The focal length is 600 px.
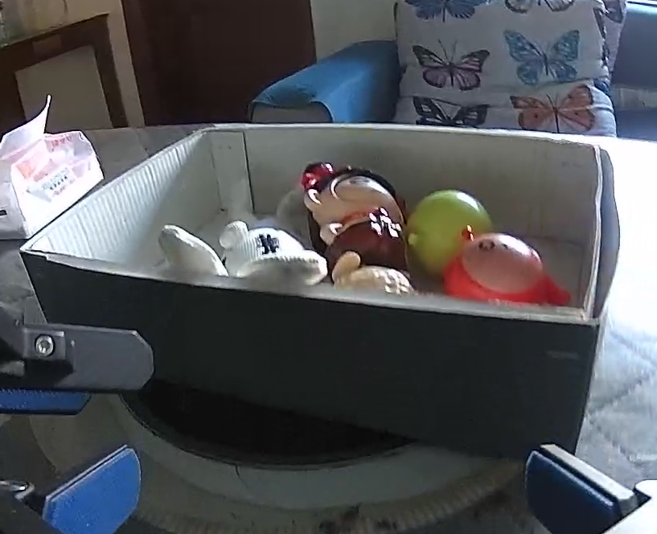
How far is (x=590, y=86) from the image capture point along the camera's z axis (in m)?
1.422

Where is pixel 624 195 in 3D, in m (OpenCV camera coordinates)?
(0.230, -0.059, 0.424)

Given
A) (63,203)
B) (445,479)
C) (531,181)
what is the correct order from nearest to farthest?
(445,479), (531,181), (63,203)

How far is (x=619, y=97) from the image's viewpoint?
159.3cm

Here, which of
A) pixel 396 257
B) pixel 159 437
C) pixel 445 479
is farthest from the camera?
pixel 396 257

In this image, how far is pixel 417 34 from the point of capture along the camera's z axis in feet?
5.193

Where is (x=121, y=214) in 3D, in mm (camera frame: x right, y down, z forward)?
(-127, -33, 353)

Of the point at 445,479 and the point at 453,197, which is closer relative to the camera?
the point at 445,479

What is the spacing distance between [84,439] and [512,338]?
7.70 inches

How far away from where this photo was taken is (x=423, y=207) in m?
0.314

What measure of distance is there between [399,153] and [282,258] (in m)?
0.186

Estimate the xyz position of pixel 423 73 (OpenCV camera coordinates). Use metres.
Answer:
(0.259, -0.535, 1.577)

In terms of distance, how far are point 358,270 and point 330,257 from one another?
24mm

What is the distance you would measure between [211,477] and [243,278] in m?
0.083

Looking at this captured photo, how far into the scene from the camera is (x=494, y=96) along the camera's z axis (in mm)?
1489

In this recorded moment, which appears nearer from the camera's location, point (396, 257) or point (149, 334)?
point (149, 334)

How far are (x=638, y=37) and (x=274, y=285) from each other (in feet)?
5.693

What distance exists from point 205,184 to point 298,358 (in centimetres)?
23.1

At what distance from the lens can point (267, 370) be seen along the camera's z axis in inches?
9.62

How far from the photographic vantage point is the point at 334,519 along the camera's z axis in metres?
0.205

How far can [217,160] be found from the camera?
0.428 m

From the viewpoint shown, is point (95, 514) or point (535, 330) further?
point (535, 330)

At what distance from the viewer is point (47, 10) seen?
7.727ft
